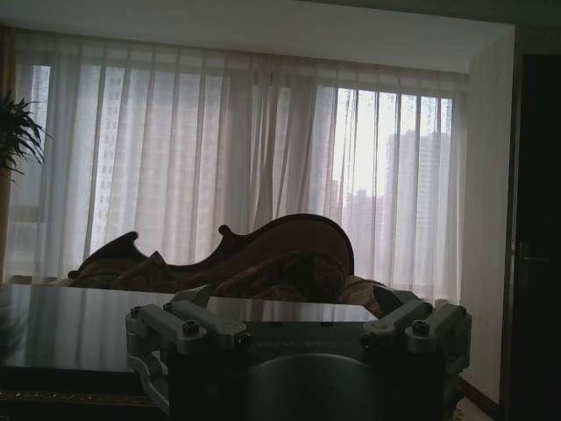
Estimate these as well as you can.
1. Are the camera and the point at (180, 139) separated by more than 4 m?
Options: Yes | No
No
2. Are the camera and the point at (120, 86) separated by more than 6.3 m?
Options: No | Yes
No
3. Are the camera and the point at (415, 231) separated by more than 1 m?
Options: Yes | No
Yes
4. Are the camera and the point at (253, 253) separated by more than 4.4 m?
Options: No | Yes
No
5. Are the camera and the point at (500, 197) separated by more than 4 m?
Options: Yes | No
No
